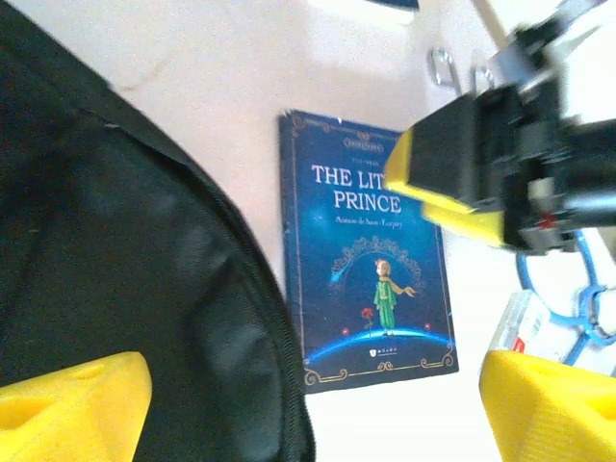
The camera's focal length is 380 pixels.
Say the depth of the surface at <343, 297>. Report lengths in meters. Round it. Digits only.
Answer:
0.28
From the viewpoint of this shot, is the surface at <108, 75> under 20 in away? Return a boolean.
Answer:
true
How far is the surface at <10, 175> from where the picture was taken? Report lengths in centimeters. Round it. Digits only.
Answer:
16
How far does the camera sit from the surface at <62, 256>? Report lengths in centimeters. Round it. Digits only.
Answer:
17
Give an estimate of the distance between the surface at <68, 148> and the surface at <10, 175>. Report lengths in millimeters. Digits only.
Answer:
25
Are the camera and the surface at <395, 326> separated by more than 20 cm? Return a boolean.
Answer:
true
